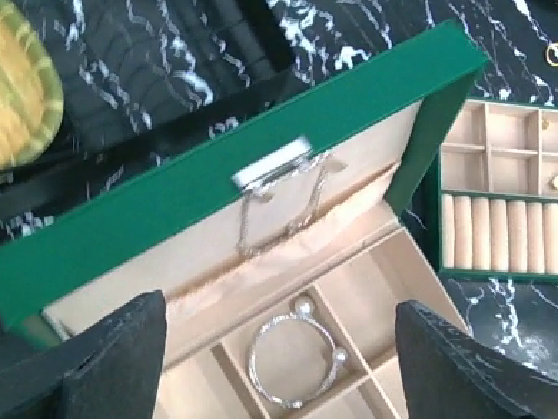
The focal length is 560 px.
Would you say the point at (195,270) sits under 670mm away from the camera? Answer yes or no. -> Yes.
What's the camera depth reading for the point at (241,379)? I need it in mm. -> 393
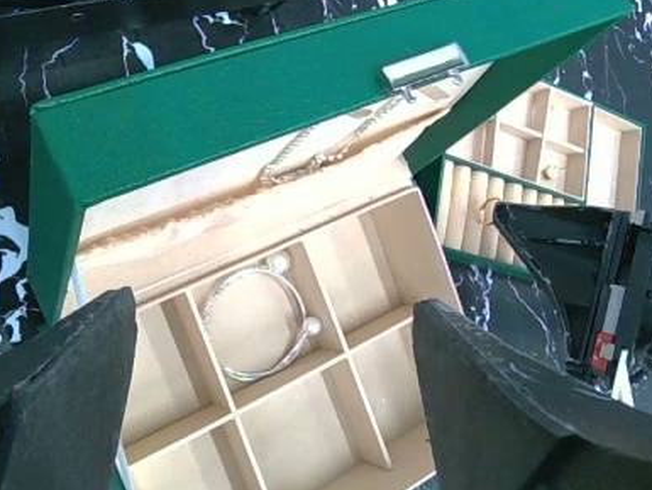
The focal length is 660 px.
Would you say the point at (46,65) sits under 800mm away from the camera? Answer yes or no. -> Yes.
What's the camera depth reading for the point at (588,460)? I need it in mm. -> 70
